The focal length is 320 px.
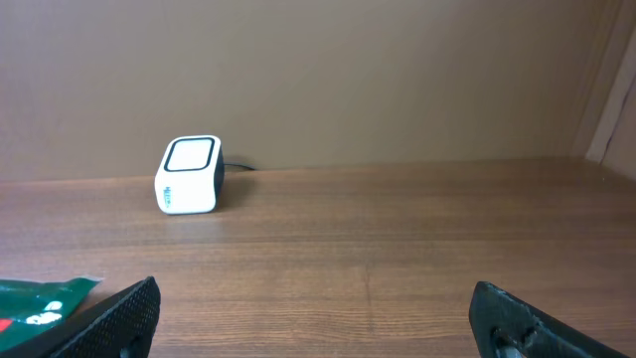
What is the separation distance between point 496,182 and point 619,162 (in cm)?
25.3

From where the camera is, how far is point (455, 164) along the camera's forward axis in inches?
25.15

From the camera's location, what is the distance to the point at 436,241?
42.1cm

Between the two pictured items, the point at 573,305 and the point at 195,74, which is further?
the point at 195,74

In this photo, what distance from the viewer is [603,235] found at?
419 millimetres

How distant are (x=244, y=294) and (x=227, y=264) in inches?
2.39

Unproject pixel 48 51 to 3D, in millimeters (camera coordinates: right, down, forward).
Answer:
(-450, -214, 539)

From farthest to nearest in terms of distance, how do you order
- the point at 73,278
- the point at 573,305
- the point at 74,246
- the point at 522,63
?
the point at 522,63 > the point at 74,246 > the point at 73,278 > the point at 573,305

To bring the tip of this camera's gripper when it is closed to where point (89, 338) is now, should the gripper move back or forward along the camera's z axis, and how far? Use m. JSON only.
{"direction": "back", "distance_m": 0.028}

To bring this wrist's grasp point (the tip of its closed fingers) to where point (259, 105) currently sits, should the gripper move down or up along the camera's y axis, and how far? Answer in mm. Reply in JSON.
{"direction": "up", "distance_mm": 167}

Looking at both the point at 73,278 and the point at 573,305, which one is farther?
the point at 73,278

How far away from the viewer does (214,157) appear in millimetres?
518

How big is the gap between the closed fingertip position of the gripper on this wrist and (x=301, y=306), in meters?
0.254

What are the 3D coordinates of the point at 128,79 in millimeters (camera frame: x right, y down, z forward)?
(-328, -174, 563)

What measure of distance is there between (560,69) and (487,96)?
0.442ft

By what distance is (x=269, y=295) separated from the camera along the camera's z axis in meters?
0.344

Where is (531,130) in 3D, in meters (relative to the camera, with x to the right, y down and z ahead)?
(0.425, -0.093, 0.629)

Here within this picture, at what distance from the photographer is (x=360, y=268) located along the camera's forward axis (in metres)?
0.378

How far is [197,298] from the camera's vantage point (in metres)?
0.343

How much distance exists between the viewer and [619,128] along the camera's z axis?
1.948 ft

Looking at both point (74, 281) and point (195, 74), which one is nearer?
point (74, 281)

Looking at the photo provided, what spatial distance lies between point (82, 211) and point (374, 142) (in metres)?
0.520

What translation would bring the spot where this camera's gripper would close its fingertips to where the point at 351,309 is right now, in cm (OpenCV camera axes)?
(3.7, 9.8, 22.9)

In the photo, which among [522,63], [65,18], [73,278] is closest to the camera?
[73,278]

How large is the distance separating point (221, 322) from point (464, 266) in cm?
27.7

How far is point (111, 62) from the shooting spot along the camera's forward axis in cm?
54.9

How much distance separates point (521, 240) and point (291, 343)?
32.2cm
